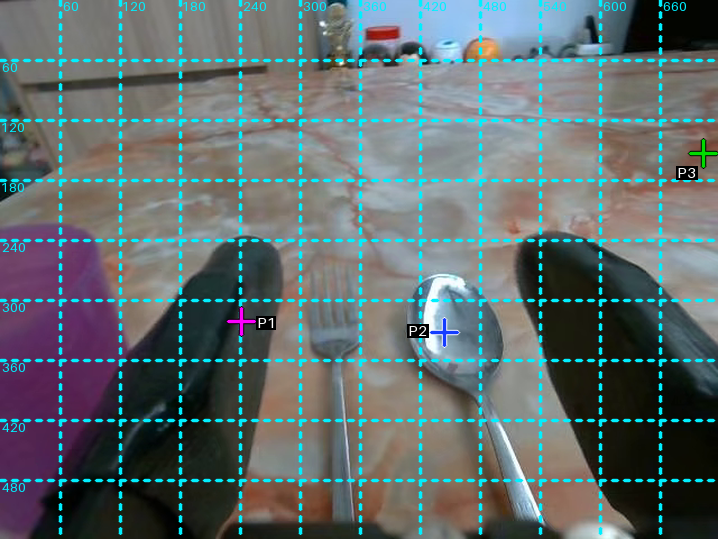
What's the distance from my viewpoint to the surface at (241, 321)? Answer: 7.0 cm.
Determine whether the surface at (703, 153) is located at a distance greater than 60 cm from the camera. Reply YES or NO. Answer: NO.
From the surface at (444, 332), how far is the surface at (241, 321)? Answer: 13.7 cm.
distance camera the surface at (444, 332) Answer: 19.3 cm.
